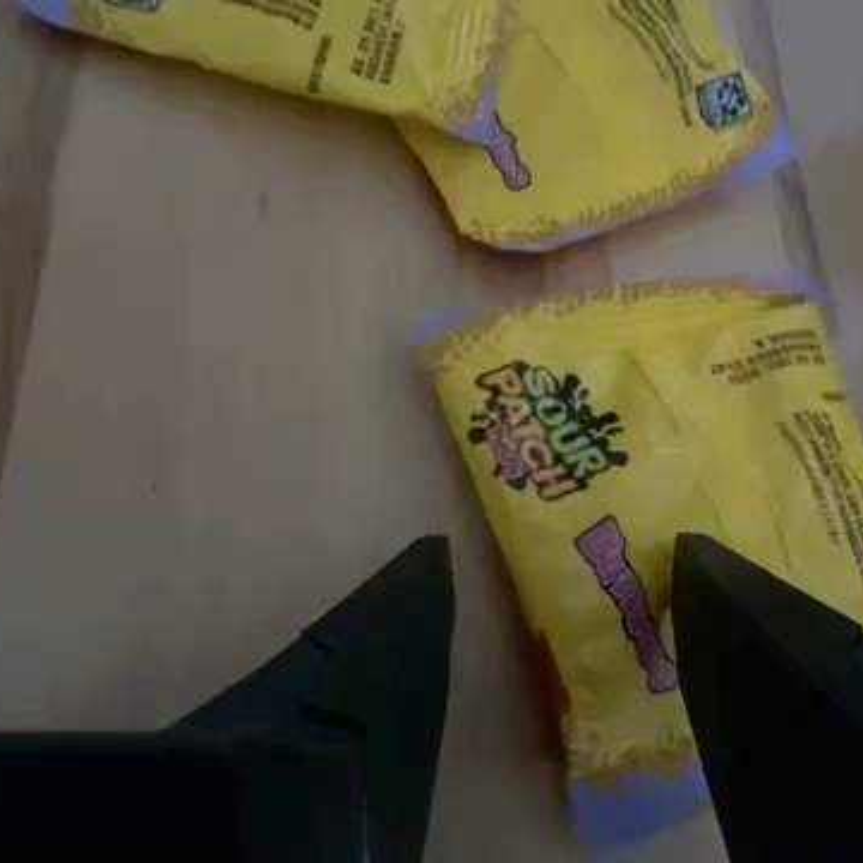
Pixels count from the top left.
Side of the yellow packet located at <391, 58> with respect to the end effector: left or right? The answer is left.
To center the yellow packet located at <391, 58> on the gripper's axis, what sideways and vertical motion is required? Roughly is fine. Go 0.02 m to the left and 0.07 m up.
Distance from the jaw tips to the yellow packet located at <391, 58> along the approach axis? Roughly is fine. 0.05 m ahead.
